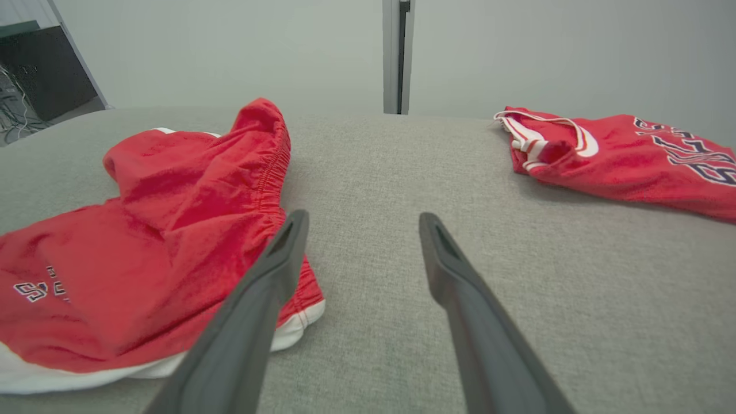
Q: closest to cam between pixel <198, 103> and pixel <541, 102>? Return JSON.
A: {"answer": "pixel <541, 102>"}
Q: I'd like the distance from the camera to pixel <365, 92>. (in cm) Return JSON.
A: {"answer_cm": 71.4}
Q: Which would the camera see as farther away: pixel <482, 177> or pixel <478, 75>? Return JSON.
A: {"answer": "pixel <478, 75>"}
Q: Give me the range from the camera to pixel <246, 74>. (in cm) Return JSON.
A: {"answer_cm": 76.2}
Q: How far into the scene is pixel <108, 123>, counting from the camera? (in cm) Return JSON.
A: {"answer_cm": 45.1}
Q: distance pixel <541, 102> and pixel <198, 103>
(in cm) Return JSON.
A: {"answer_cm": 94.2}
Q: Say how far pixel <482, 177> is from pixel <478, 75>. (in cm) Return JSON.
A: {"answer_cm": 46.8}
